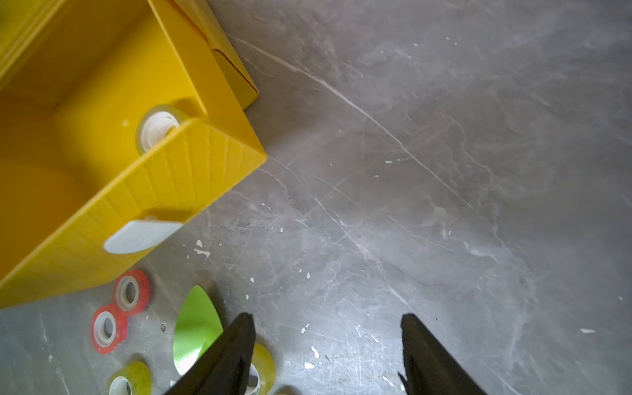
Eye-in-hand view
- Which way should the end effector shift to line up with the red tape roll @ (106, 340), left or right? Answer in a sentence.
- The red tape roll @ (106, 340) is positioned to the gripper's left.
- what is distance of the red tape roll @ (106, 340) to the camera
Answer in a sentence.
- From where the picture was taken, the red tape roll @ (106, 340) is about 0.280 meters away.
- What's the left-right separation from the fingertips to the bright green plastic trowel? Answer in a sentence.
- I need to move sideways to line up with the bright green plastic trowel, and the move is 0.138 meters left.
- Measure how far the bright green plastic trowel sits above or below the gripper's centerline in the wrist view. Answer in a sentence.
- To bring the jaws onto the bright green plastic trowel vertically in the wrist view, the gripper should travel 0.138 meters down.
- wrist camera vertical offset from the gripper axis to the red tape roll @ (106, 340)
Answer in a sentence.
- The vertical component of the red tape roll @ (106, 340)'s offset from the gripper axis, in the wrist image, is 0.187 meters down.
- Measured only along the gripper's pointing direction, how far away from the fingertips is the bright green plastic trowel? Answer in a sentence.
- The forward distance from the fingertips along the gripper's axis to the bright green plastic trowel is 0.097 meters.
